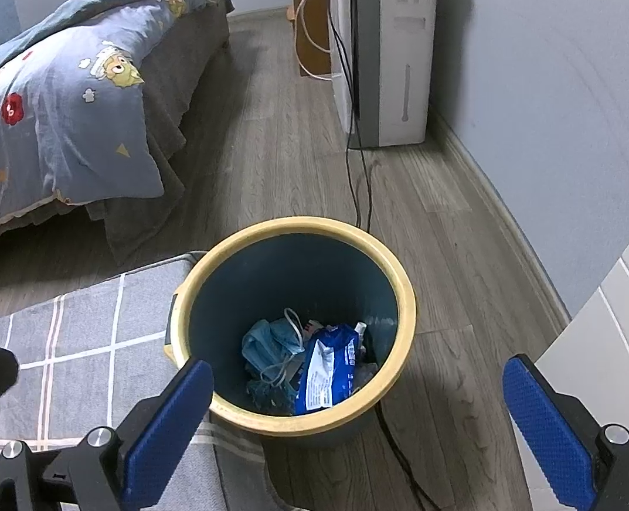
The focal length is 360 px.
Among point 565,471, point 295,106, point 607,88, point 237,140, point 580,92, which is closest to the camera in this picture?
point 565,471

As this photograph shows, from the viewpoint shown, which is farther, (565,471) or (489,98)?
(489,98)

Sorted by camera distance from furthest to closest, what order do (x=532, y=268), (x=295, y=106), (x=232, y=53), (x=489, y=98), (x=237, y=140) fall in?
(x=232, y=53) > (x=295, y=106) > (x=237, y=140) > (x=489, y=98) > (x=532, y=268)

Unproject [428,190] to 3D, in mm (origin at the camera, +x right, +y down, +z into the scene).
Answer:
(283, -164, 859)

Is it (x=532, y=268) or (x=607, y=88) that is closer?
(x=607, y=88)

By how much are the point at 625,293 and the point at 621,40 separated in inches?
13.10

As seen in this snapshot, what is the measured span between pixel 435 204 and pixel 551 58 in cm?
45.7

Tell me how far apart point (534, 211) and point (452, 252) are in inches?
7.91

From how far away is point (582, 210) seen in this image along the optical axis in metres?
0.438

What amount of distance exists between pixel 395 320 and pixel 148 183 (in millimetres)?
585

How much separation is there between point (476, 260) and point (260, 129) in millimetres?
814

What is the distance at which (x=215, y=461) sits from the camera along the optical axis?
0.297 metres

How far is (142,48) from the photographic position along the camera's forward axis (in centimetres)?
69.2

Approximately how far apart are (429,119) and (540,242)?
0.592 m

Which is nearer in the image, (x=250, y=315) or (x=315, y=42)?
(x=250, y=315)

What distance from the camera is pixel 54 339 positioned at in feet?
1.338

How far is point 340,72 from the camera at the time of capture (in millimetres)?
942

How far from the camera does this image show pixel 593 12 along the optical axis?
0.292m

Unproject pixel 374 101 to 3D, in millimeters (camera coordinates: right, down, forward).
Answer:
(152, -413, 895)

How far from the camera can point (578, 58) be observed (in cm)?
36.2

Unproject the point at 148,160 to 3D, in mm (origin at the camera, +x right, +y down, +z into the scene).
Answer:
(-341, -190, 661)

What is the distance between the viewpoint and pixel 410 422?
20.03 inches

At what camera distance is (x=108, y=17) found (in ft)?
2.090
